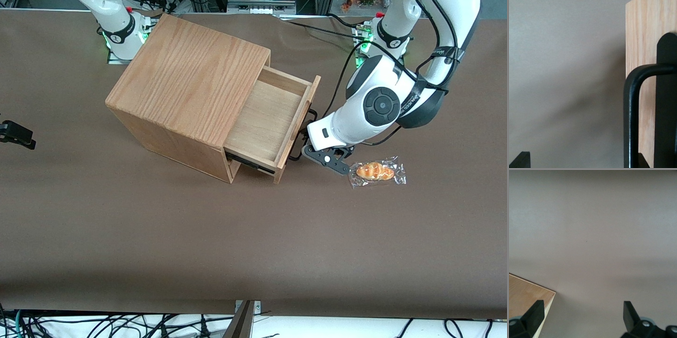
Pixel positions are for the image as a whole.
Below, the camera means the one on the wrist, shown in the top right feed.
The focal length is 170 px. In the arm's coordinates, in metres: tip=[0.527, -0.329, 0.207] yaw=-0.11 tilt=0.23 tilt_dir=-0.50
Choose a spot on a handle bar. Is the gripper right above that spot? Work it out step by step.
Handle bar: pixel (628, 129)
Where the gripper would land: (565, 93)
Error right in the picture ≈ 0.029 m
Error up in the picture ≈ 0.034 m, ignoring height (the point only appears below the landing spot because of the viewpoint)
Picture right, in the arm's axes = (cos(yaw), sin(yaw)) = (cos(-0.11), sin(-0.11)) = (0.994, -0.110)
Picture up, in the arm's axes = (-sin(yaw), cos(yaw)) = (0.110, 0.994)
Move = error right * picture right + error up * picture up = 0.029 * (0.994, -0.110) + 0.034 * (0.110, 0.994) = (0.033, 0.031) m
New position = tip + move = (0.527, -0.329) + (0.033, 0.031) = (0.560, -0.298) m
Distance to move = sqrt(0.033^2 + 0.031^2) = 0.045 m
Lined up (within 0.02 m)? 0.045 >= 0.02, so no
